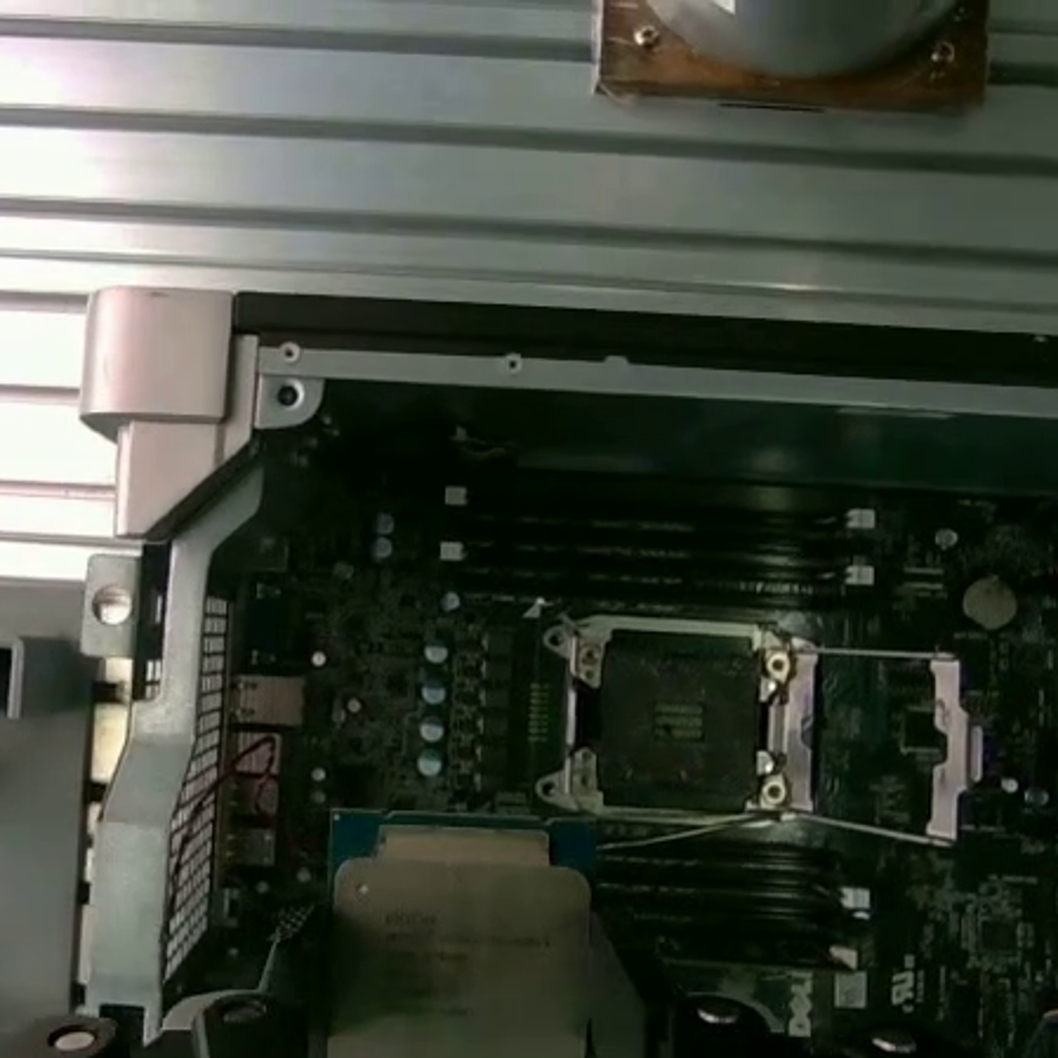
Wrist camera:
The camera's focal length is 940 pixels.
Which side of the image should the grey plastic fixture move toward to become horizontally centred?
Answer: left
What should the robot do to move the CPU socket at <686, 712> to where the motherboard at <788, 693> is? Give the distances along the camera's left/right, up/down and forward/back. (Unit: inches)
Answer: right: 1.4 inches, up: 0.3 inches and back: 0.2 inches
From this view, does the CPU socket appear narrower than 7 inches?
Answer: yes
